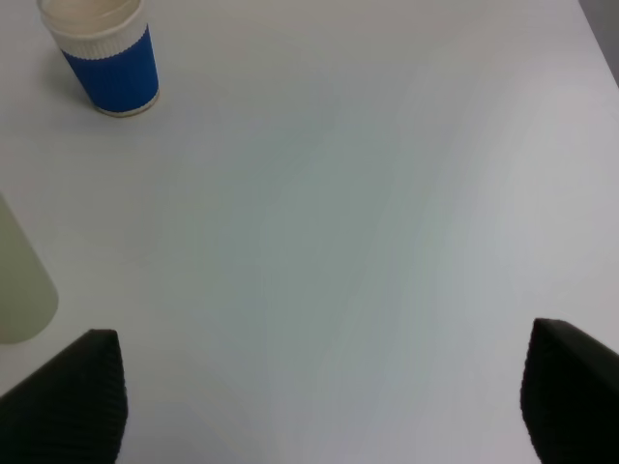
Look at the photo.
Query: Tell me how much more distant the blue-sleeved cup located at [104, 52] is than the pale green cup located at [18, 281]. Use centimeters. Tell me briefly.
Result: The blue-sleeved cup located at [104, 52] is 8.0 cm farther back.
Query: depth of the white table located at [367, 214]
Use centimeters. Tell me briefly.
Result: 42.4 cm, roughly.
Query: Of pixel [303, 55] and pixel [166, 375], which sits deeper in the scene? Tell me briefly.
Result: That's pixel [303, 55].
Query: What distance is pixel [298, 245] from the camera at in centimeters? Tell me briefly.
Result: Estimated at 41.0 cm.
